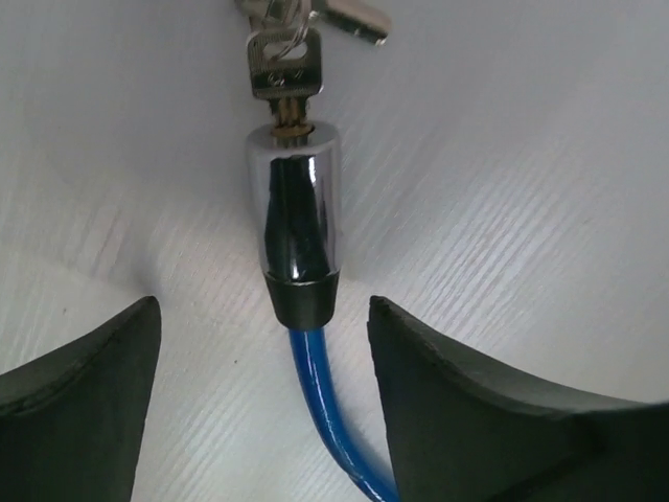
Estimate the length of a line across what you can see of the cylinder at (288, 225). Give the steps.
Real span ≈ 2.3 cm
Edges: (256, 226), (338, 225)
Apparent span = √((338 − 256)² + (226 − 225)²) = 82 px
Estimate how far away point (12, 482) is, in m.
0.064
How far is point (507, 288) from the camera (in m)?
0.165
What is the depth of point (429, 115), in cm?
13.1
